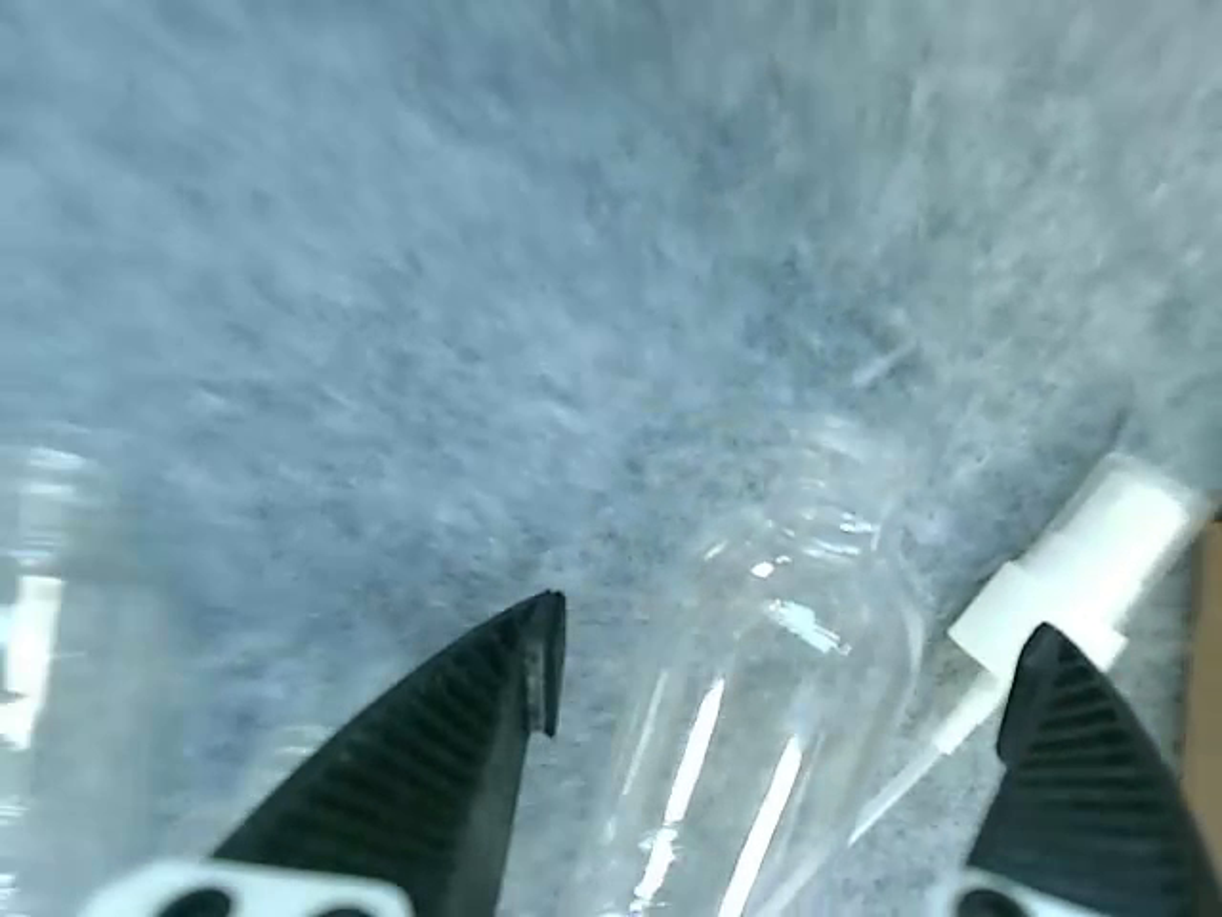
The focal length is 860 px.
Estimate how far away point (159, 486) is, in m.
0.151
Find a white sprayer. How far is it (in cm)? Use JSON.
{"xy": [1079, 562], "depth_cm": 13.9}
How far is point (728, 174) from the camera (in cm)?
13.7
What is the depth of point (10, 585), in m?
0.156
